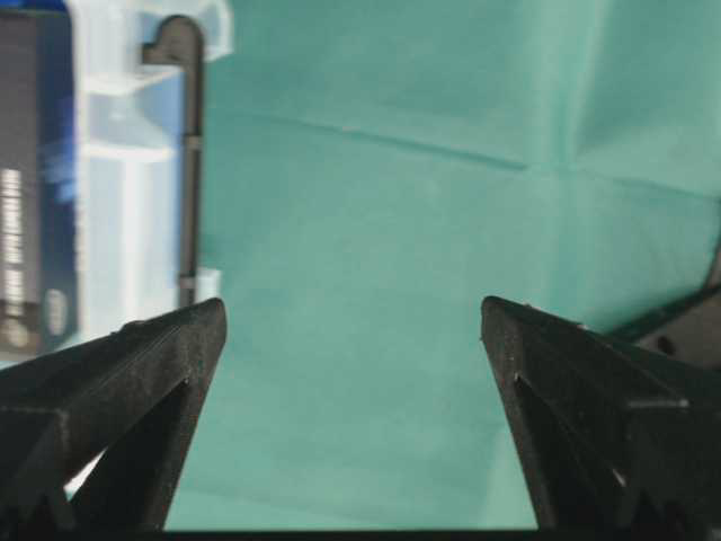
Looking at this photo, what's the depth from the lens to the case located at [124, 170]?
About 23.7 cm.
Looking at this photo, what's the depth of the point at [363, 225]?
About 40.2 cm.
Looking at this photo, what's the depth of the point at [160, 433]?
About 13.0 cm.
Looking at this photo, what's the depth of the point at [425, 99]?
About 37.8 cm.
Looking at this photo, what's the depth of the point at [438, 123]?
About 38.1 cm.
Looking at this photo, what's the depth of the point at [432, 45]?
About 37.0 cm.
